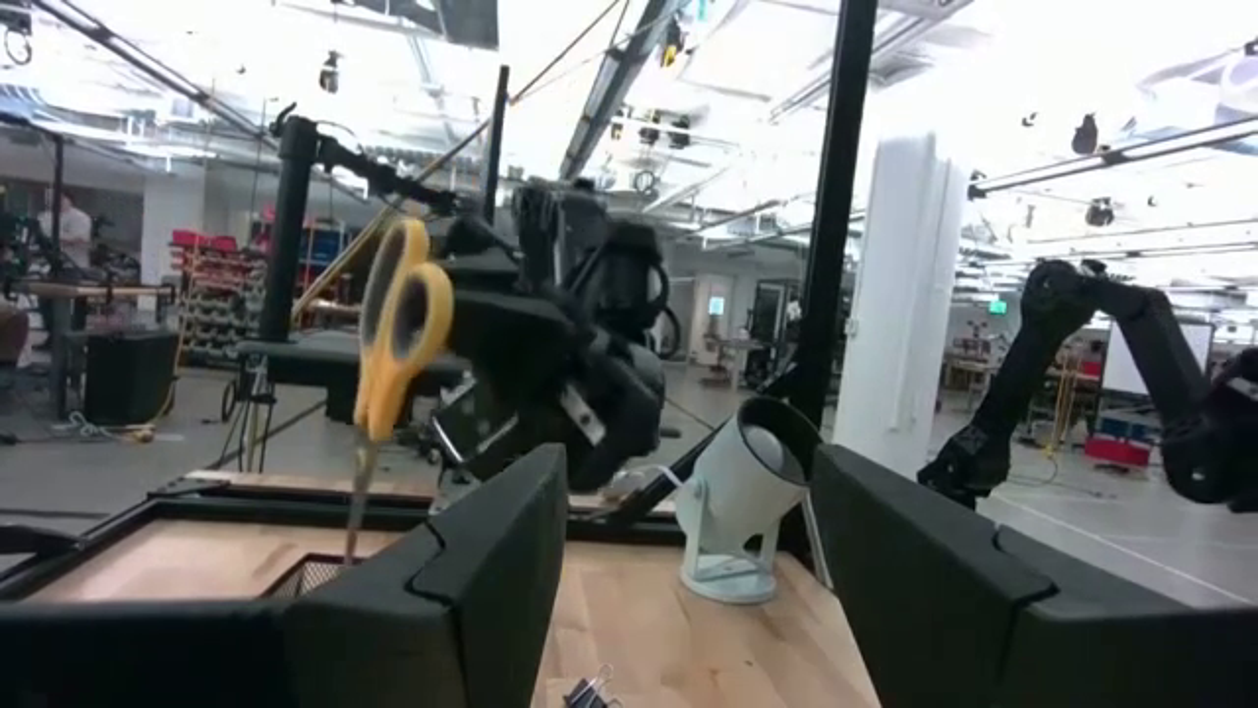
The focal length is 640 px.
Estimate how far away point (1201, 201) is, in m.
4.626
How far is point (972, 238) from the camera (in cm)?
518.5
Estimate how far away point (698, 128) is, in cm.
506.6
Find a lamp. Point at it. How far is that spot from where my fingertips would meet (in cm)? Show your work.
Where the fingertips would meet: pixel (693, 471), depth ~ 11.0 cm
Lamp: pixel (743, 488), depth ~ 62.7 cm
Forward = object depth - fingertip depth = 62.7 - 11.0 = 51.7 cm
Right of the fingertips ~ 9.7 cm
Down from the fingertips ~ 10.8 cm
Total distance = sqrt(forward**2 + right**2 + down**2) = sqrt(51.7**2 + 9.7**2 + 10.8**2) = 53.7 cm
